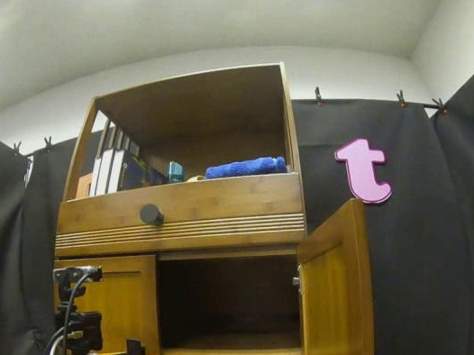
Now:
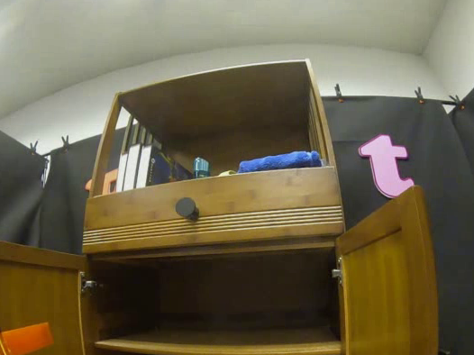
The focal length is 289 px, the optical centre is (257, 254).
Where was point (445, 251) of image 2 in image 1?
[420, 257]
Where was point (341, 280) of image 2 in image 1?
[301, 288]
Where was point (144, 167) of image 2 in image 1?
[116, 172]
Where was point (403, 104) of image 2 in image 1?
[383, 108]
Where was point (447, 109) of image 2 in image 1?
[429, 113]
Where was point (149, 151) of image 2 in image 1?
[121, 156]
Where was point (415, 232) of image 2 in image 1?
[352, 245]
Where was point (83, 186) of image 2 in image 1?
[61, 188]
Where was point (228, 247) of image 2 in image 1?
[191, 253]
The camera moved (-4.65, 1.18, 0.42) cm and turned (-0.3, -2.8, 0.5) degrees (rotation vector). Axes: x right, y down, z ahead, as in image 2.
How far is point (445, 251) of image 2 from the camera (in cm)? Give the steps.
In image 1: (420, 257)
Lens distortion: too large to triangulate
Depth by eye ≈ 84.6 cm
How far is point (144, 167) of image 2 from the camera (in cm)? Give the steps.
In image 1: (116, 172)
Lens distortion: too large to triangulate
Depth by eye ≈ 71.8 cm
